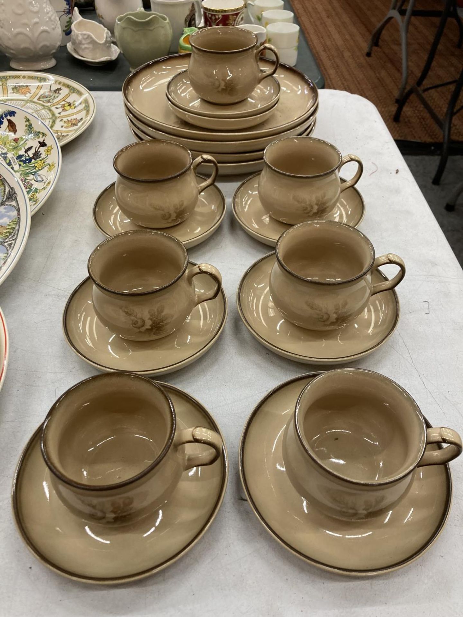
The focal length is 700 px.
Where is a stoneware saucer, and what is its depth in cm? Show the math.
Pixel: (127, 539)
Edge pixels: (23, 539), (225, 487)
Size in pixels = sqrt((225 - 23)^2 + (539 - 487)^2) = 209 px
Physical size: about 15.4 cm
Depth = focal length * physical size / size in pixels = 700 * 15.4 / 209 = 51.6 cm
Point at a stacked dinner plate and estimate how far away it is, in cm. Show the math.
Pixel: (218, 124)
Edge pixels: (124, 103), (315, 122)
Size in pixels = sqrt((315 - 124)^2 + (122 - 103)^2) = 192 px
Physical size: about 23.8 cm
Depth = focal length * physical size / size in pixels = 700 * 23.8 / 192 = 86.8 cm
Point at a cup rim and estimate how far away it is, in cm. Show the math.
Pixel: (128, 480)
Edge pixels: (46, 464), (173, 408)
Size in pixels = sqrt((173 - 46)^2 + (464 - 408)^2) = 139 px
Physical size: about 9.5 cm
Depth = focal length * physical size / size in pixels = 700 * 9.5 / 139 = 47.8 cm
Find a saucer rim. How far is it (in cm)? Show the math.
Pixel: (144, 572)
Edge pixels: (29, 549), (227, 466)
Size in pixels = sqrt((227 - 29)^2 + (549 - 466)^2) = 215 px
Physical size: about 15.3 cm
Depth = focal length * physical size / size in pixels = 700 * 15.3 / 215 = 49.8 cm
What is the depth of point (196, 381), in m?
0.633
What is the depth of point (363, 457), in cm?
56.4
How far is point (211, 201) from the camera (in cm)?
81.4
